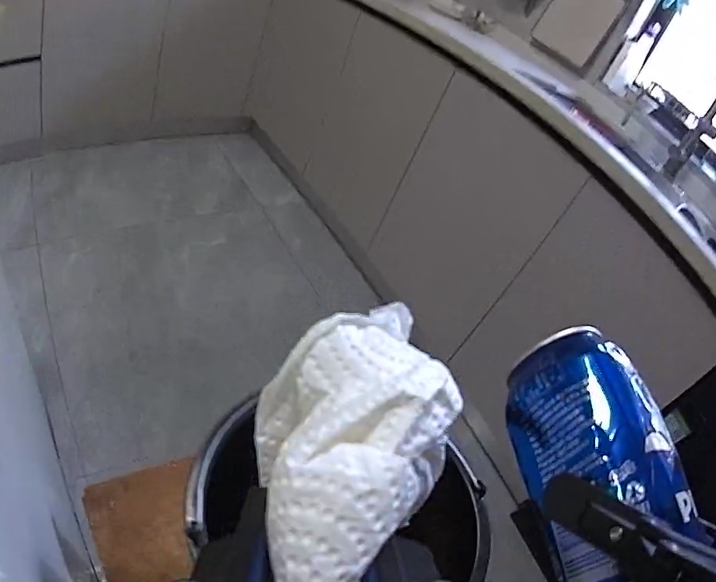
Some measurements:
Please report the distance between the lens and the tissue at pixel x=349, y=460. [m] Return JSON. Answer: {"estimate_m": 0.09}
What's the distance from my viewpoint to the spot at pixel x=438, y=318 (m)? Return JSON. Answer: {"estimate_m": 1.32}
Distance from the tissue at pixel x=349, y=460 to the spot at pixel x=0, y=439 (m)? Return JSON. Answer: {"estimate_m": 0.39}
